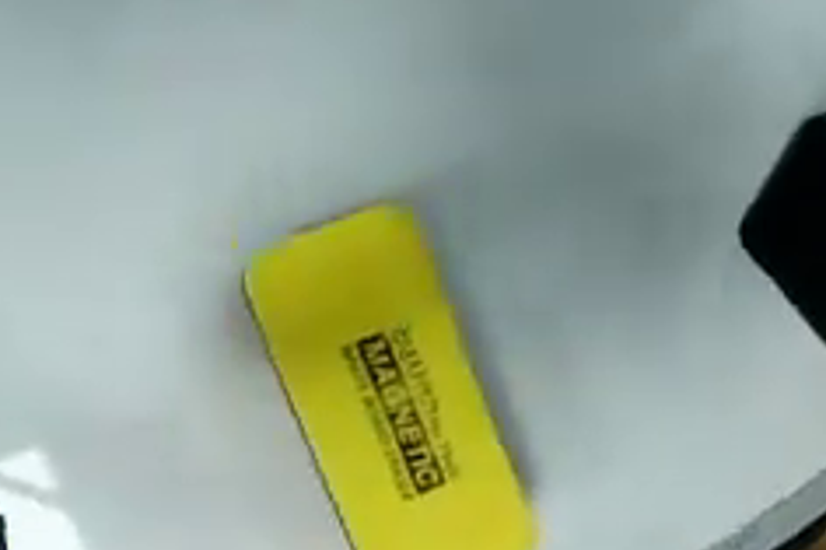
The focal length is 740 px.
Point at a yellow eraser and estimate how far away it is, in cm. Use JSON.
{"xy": [348, 299], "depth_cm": 19.2}
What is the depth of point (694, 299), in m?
0.25
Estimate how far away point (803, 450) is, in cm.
25.0
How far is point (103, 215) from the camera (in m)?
0.20
